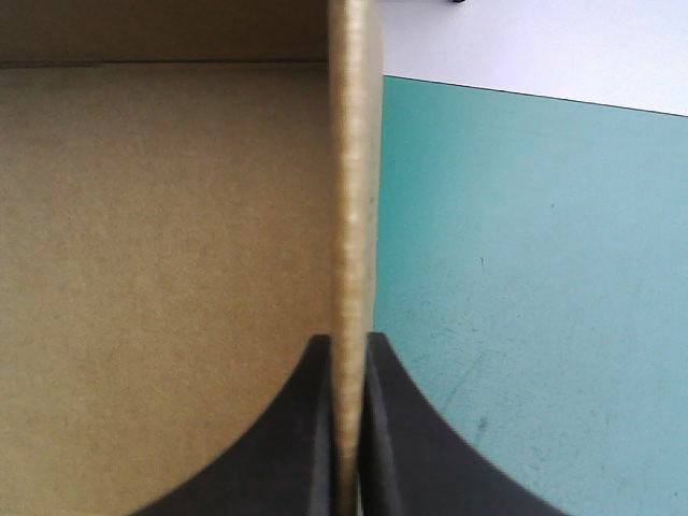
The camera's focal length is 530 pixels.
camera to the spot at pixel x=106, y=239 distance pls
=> roughly 20 centimeters
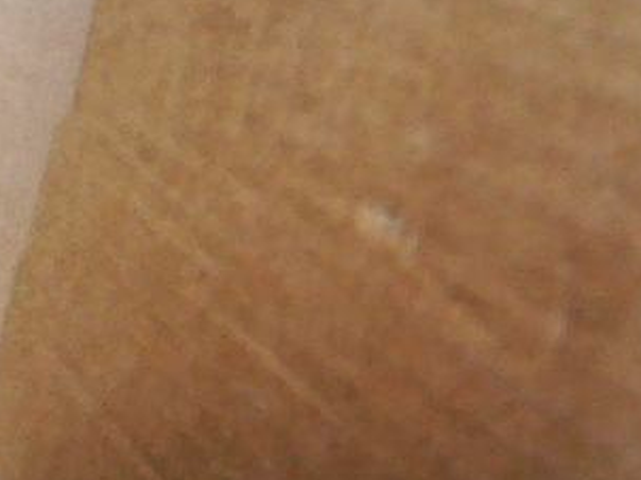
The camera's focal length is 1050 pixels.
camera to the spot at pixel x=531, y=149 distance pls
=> roughly 8 centimeters
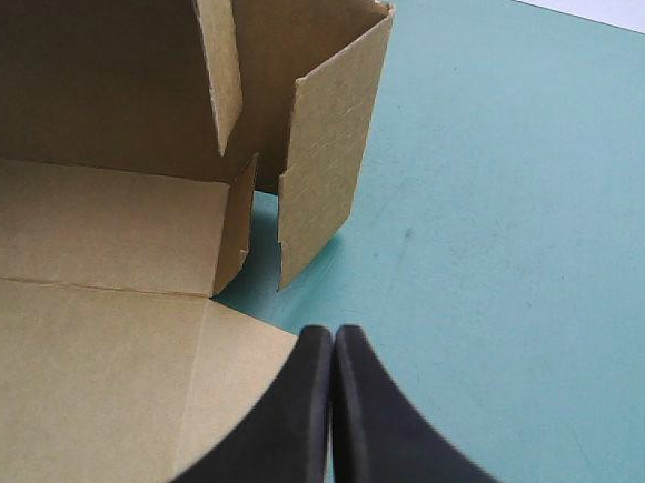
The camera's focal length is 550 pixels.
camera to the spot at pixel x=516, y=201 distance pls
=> roughly 50 centimeters
